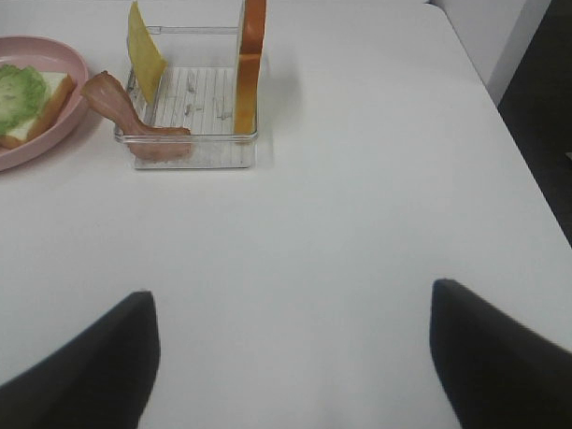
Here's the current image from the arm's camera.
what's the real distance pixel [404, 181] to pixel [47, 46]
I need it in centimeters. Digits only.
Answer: 43.4
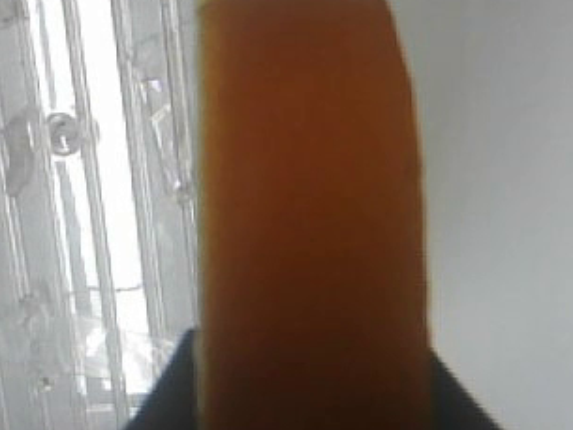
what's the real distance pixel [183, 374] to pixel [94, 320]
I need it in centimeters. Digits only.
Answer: 14.3
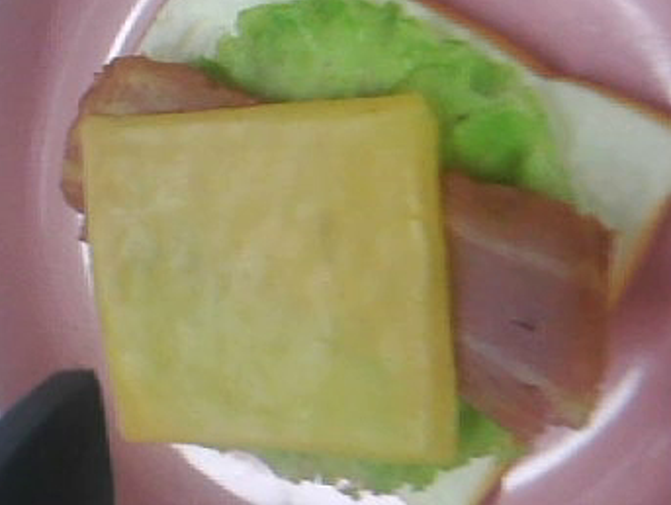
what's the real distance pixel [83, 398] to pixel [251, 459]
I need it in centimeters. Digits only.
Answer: 15.3
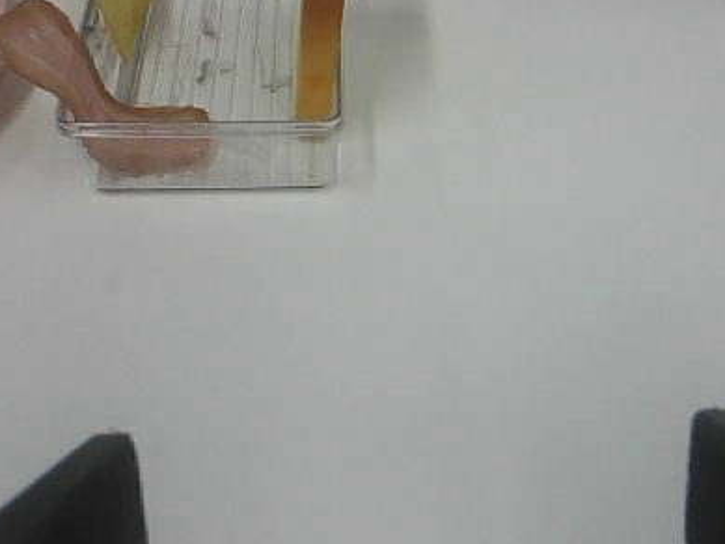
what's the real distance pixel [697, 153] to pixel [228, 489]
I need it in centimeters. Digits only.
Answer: 29.6
